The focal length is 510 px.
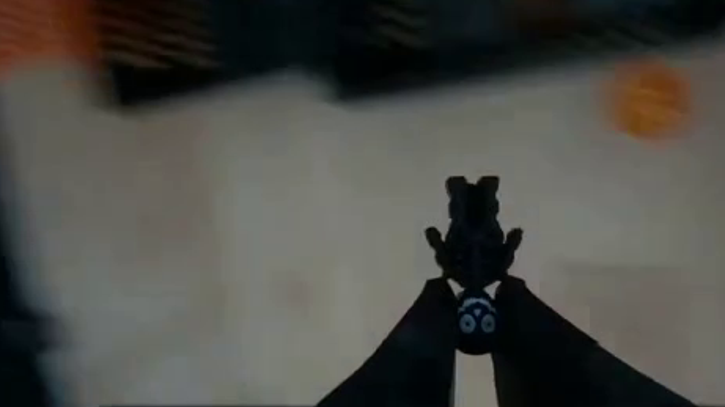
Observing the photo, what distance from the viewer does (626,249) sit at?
0.17 metres

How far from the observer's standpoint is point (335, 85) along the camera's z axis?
15.5 cm

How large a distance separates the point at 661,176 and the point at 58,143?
34.7 cm

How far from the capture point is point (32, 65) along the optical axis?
240 mm

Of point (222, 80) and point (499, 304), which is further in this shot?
point (222, 80)

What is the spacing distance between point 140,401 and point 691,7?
15.30 inches

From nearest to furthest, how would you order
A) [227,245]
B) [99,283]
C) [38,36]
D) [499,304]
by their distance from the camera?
1. [499,304]
2. [38,36]
3. [227,245]
4. [99,283]

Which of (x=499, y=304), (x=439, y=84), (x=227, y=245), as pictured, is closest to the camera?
(x=499, y=304)

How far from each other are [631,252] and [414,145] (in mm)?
92

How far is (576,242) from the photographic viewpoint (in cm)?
18.0

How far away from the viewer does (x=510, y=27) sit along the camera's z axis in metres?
0.17

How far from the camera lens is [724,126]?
0.15m

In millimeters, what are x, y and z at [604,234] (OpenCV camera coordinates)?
(86, 11, 175)

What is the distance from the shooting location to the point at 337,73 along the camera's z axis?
0.505ft

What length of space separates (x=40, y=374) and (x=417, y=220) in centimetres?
37.6

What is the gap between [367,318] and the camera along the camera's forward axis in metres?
0.24

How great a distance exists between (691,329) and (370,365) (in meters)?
0.15

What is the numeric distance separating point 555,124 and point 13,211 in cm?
39.4

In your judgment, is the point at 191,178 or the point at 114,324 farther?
the point at 114,324

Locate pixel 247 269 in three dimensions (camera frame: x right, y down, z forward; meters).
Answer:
(-0.060, 0.035, 0.279)

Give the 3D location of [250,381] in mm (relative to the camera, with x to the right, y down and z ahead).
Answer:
(-63, 102, 299)

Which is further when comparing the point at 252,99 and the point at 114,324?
the point at 114,324

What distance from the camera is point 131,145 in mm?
307
